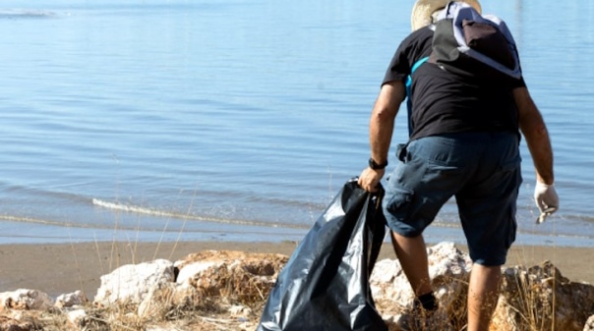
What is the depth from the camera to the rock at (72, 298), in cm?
1020.1
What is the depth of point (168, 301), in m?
9.256
